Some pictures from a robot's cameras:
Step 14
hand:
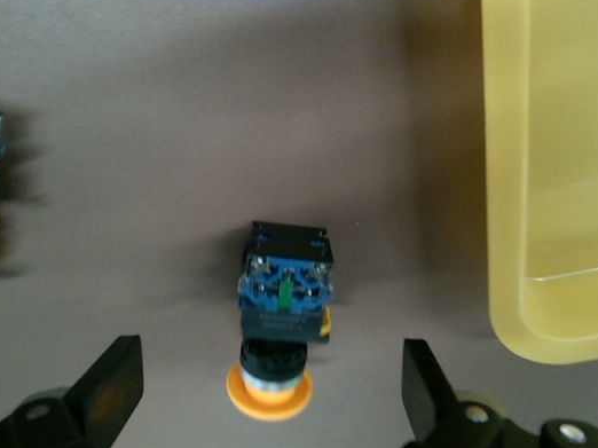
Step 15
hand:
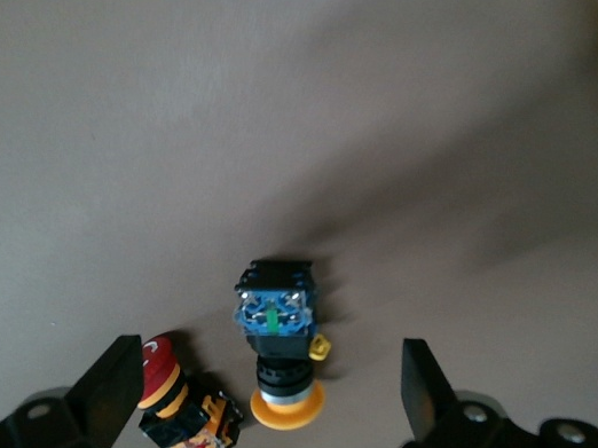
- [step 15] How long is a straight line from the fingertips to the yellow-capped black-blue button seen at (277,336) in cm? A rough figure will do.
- 4 centimetres
